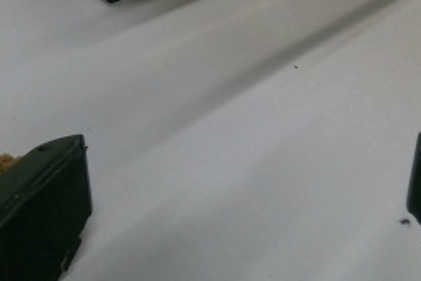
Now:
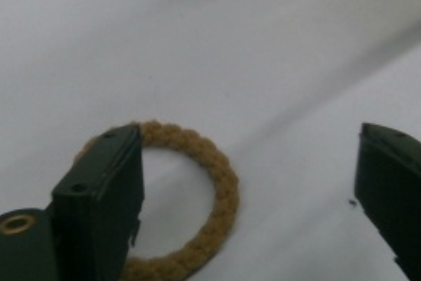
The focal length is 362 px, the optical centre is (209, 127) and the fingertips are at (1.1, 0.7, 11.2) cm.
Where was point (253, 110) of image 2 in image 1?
[113, 139]
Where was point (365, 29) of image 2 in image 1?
[224, 63]
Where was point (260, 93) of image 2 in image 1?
[121, 124]
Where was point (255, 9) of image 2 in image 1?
[123, 53]
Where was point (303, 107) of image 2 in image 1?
[162, 133]
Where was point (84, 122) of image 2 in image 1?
out of view
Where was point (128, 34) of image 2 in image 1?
out of view
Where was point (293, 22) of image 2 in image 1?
[158, 62]
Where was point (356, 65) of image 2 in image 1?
[214, 94]
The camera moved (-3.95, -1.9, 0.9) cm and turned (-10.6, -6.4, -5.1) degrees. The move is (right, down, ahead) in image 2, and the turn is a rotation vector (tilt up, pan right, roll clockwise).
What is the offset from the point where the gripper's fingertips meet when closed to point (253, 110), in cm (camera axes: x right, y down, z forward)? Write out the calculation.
Same point in image 1: (113, 139)
Lens distortion: small
Corrected for the turn = (113, 139) rotated by (10.6, 6.4, 5.1) degrees = (157, 65)
Disparity in x = 157 - 253 = -96 px
Pixels from centre = 157 - 209 = -52 px
Depth = (focal length * move right - pixels from centre * move ahead) / disparity = (362 * (-3.95) - (-52) * 0.9) / (-96) = (-1429.9 - (-46.8)) / (-96) = -1383.1 / (-96) = 14.4 cm
Right of the camera = (x - centre x) * depth / focal length = (253 - 209) * 14.4 / 362 = 1.8 cm
Down from the camera = (y - centre y) * depth / focal length = (110 - 127) * 14.4 / 362 = -0.7 cm
From the fingertips = (right, down, depth) - fingertips = (1.8, -0.7, 14.4) - (1.1, 0.7, 11.2) = (0.7, -1.4, 3.2) cm
Between the fingers? no
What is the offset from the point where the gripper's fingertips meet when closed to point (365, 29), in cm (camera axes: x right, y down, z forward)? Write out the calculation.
Same point in image 1: (224, 63)
Lens distortion: small
Corrected for the turn = (224, 63) rotated by (10.6, 6.4, 5.1) degrees = (276, -7)
Disparity in x = 276 - 365 = -89 px
Pixels from centre = 276 - 209 = 67 px
Depth = (focal length * move right - pixels from centre * move ahead) / disparity = (362 * (-3.95) - 67 * 0.9) / (-89) = (-1429.9 - 60.3) / (-89) = -1490.2 / (-89) = 16.7 cm
Right of the camera = (x - centre x) * depth / focal length = (365 - 209) * 16.7 / 362 = 7.2 cm
Down from the camera = (y - centre y) * depth / focal length = (29 - 127) * 16.7 / 362 = -4.5 cm
From the fingertips = (right, down, depth) - fingertips = (7.2, -4.5, 16.7) - (1.1, 0.7, 11.2) = (6.1, -5.2, 5.5) cm
Between the fingers? no
